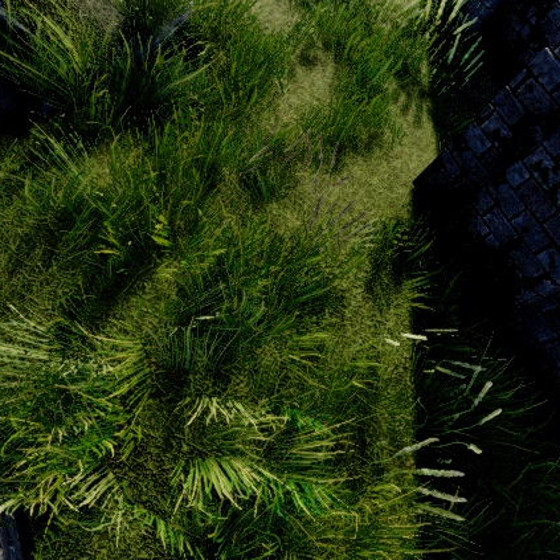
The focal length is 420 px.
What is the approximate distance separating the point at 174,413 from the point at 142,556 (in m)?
0.76

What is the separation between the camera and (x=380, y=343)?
3482mm

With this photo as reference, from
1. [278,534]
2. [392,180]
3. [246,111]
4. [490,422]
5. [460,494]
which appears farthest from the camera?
[392,180]

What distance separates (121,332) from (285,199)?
1.81 m

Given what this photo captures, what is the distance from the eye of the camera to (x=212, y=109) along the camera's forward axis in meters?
3.71

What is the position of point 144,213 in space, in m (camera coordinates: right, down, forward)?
(-0.99, -0.50, 3.08)

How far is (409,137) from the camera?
15.7 feet

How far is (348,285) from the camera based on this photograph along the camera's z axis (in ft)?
11.9

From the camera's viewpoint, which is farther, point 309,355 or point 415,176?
point 415,176

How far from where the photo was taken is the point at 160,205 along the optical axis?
3.32m

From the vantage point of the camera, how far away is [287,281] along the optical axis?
3.11 m

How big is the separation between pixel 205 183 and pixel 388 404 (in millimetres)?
2294

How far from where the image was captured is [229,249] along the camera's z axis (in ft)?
10.2

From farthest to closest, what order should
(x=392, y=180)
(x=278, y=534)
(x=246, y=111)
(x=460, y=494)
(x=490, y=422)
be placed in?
(x=392, y=180)
(x=246, y=111)
(x=490, y=422)
(x=460, y=494)
(x=278, y=534)

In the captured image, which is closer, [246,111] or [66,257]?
[66,257]

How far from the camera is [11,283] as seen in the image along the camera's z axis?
2848 mm

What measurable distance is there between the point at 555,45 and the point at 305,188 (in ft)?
7.18

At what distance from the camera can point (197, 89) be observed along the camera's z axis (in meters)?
3.91

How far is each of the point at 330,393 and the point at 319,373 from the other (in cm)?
20

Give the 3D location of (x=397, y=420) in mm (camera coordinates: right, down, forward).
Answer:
(825, 966, 3071)

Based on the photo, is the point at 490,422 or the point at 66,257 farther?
the point at 490,422

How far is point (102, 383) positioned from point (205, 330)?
28.6 inches

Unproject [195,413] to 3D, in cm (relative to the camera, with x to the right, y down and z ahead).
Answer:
(-50, 77, 258)
